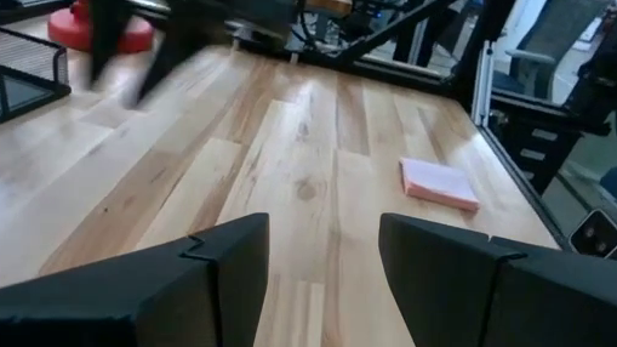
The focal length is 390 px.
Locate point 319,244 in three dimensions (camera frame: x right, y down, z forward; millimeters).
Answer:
(8, 56, 315)

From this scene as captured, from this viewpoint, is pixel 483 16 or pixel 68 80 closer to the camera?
pixel 68 80

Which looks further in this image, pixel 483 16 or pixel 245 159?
pixel 483 16

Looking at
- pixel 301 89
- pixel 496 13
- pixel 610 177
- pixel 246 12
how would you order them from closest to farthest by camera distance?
pixel 246 12, pixel 301 89, pixel 496 13, pixel 610 177

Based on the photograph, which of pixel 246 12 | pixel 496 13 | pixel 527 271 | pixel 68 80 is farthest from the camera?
pixel 496 13

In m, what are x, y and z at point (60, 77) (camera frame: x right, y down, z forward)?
(-0.264, -0.102, 0.402)

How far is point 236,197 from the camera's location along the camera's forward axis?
0.341 meters

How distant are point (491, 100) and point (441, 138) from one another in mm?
244

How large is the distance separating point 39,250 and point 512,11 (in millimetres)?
727

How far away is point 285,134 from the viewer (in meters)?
0.461

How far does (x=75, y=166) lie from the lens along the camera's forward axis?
0.323m

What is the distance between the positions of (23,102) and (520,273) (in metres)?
0.451

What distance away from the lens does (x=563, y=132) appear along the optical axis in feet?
2.415

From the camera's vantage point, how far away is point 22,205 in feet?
0.897

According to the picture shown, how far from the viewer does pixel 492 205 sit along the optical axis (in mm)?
430

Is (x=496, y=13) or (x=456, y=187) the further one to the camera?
(x=496, y=13)

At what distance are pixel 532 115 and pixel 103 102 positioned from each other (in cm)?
71.1

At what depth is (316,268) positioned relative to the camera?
0.292 m

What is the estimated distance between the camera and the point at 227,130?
0.437 m

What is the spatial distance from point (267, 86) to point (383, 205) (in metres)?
0.286

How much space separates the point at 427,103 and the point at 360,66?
13.8 cm

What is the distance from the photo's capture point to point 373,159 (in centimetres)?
45.8

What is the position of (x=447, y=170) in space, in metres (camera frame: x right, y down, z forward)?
(0.158, -0.004, 0.452)
